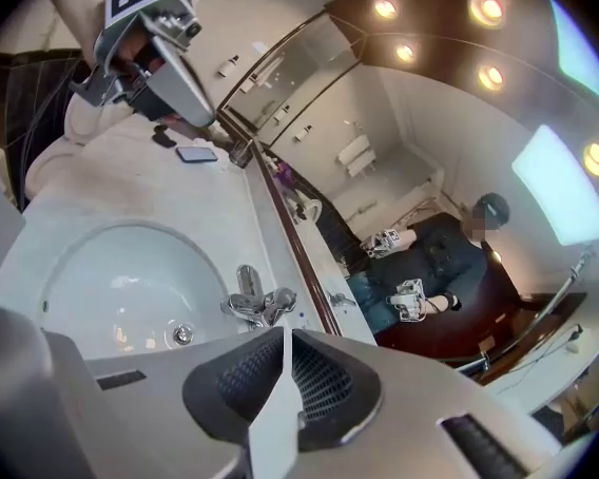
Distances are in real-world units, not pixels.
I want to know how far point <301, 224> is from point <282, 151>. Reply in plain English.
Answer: Around 2.7 ft.
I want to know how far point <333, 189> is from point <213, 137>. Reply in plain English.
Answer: Around 4.8 ft.
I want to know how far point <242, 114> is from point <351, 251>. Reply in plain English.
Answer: Around 7.1 ft.
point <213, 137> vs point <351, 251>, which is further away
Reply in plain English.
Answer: It would be point <351, 251>.
